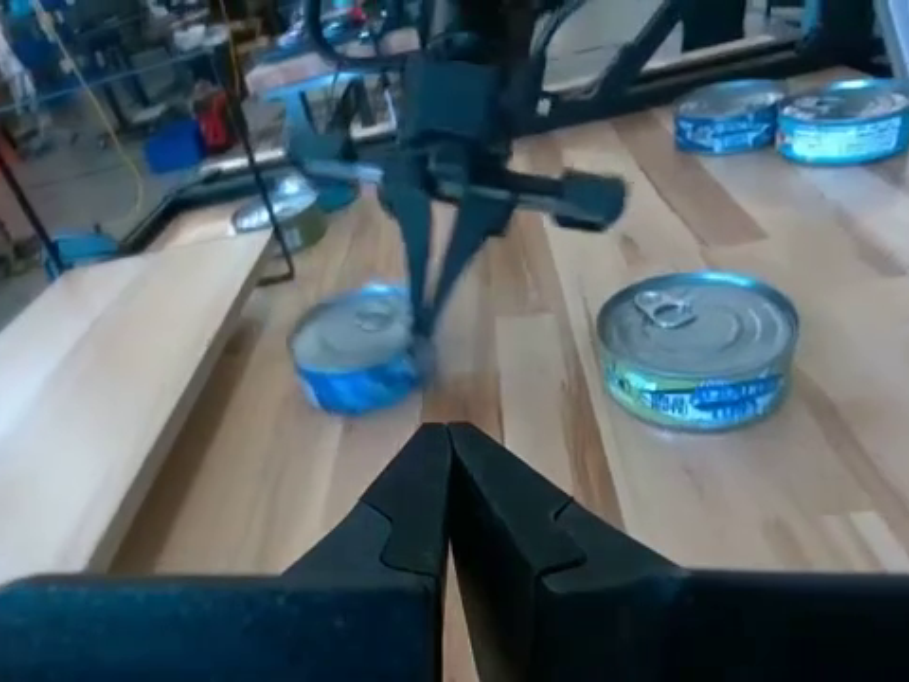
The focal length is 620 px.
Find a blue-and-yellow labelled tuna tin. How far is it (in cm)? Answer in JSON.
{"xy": [697, 328], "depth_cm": 28.4}
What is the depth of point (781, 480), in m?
0.24
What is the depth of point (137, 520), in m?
0.32
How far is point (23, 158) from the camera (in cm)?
448.8
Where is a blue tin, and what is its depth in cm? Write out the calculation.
Position in the image: (356, 358)
Edge pixels: (297, 373), (412, 334)
Size in the image = sqrt((412 - 297)^2 + (373 - 334)^2) = 121 px
True size ≈ 6.8 cm
Depth = focal length * true size / size in the image = 620 * 6.8 / 121 = 34.8 cm
